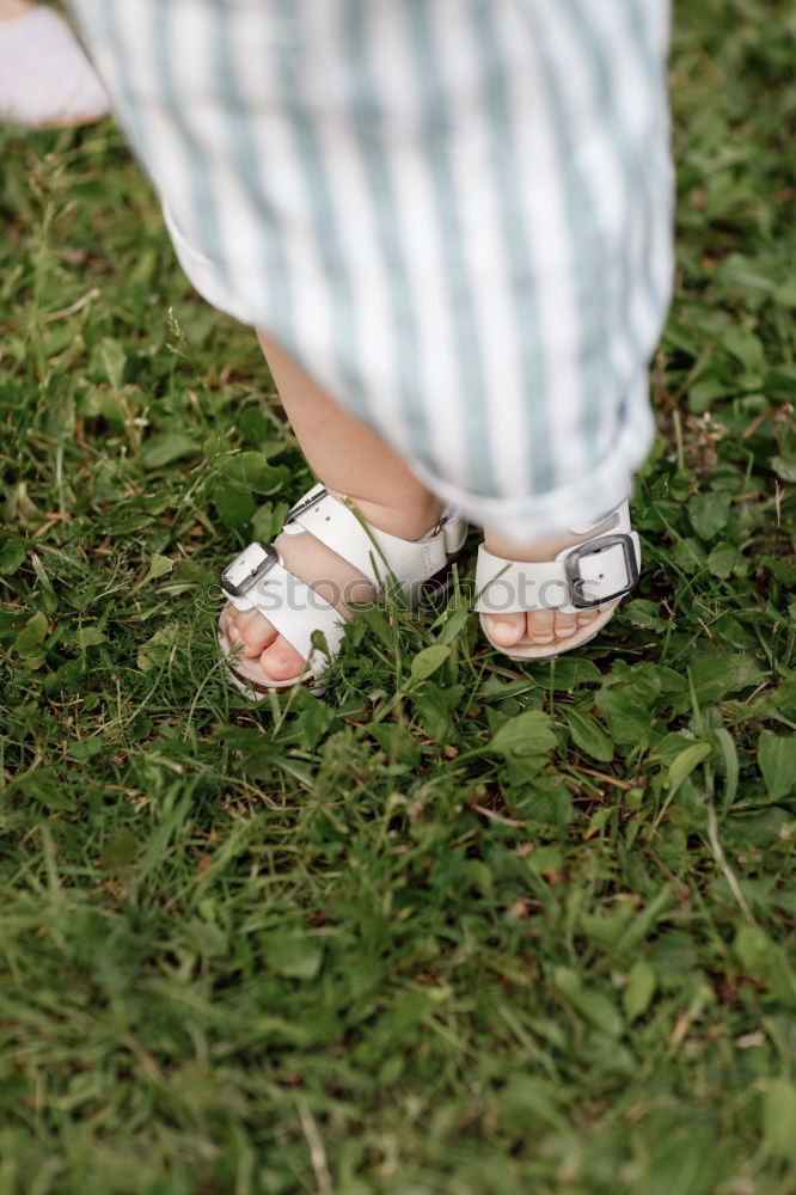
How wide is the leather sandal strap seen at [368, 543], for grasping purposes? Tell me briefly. Around 0.020m, I'd say.
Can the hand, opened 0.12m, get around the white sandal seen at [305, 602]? yep
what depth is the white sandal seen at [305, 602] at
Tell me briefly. 0.716m.
